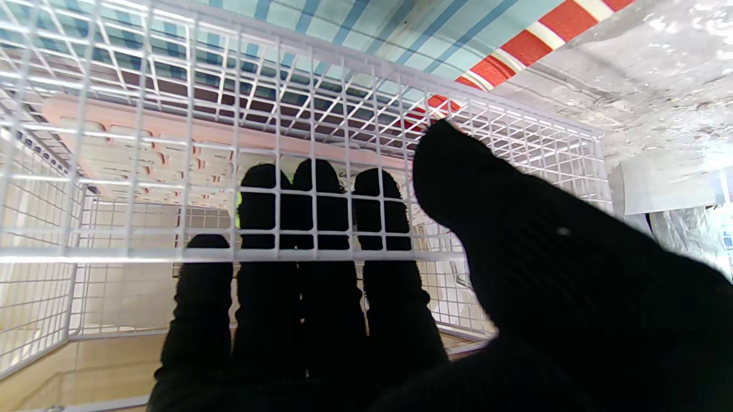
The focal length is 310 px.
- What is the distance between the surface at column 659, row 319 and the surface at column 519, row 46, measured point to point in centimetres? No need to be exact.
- about 14 centimeters
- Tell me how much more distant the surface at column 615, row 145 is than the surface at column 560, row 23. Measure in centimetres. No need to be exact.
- about 13 centimeters
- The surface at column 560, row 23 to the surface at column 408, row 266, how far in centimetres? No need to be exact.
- about 12 centimeters
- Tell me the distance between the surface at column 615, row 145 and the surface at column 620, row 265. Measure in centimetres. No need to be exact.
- about 28 centimeters
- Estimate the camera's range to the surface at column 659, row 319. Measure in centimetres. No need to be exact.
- about 4 centimeters
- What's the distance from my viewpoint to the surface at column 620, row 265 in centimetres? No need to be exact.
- about 4 centimeters
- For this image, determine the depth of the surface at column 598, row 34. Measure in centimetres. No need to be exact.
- about 14 centimeters
